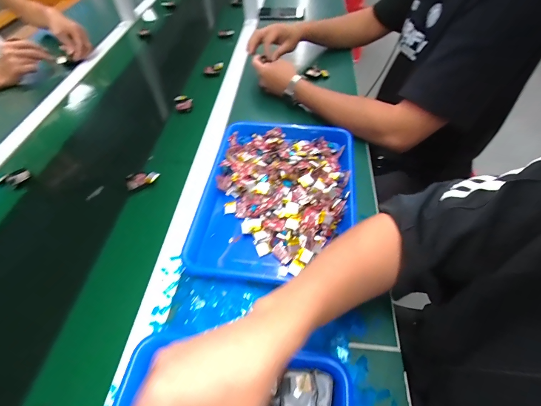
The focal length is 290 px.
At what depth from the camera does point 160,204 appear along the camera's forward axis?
1.744ft

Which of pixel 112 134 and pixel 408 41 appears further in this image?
pixel 112 134

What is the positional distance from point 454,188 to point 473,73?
1.076 ft

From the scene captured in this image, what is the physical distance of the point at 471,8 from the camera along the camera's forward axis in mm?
441

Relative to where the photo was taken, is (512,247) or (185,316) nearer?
(512,247)

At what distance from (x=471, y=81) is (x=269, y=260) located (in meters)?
0.480

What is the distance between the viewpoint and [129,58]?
41.34 inches

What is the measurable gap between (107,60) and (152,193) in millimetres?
761

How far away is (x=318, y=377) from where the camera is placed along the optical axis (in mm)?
321

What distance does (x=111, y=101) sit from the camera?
1.089 meters

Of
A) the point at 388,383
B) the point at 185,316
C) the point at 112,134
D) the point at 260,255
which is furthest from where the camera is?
the point at 112,134

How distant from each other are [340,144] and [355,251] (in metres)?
0.325

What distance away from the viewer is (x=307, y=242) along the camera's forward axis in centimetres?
41.9

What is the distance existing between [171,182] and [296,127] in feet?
0.884

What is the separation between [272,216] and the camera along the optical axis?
1.502 feet

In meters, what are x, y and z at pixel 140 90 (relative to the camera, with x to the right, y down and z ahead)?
(-0.516, -0.447, 1.144)

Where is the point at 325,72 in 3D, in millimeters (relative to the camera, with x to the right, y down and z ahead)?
(136, -325, 716)

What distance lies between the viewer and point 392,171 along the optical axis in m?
0.770

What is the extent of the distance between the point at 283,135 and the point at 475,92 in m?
0.369

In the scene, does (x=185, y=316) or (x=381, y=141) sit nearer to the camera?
(x=185, y=316)

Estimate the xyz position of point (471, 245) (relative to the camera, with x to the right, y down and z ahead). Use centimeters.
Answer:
(17.1, 3.6, 24.3)

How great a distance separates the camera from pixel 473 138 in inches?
26.21

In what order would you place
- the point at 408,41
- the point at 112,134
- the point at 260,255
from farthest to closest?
the point at 112,134, the point at 408,41, the point at 260,255
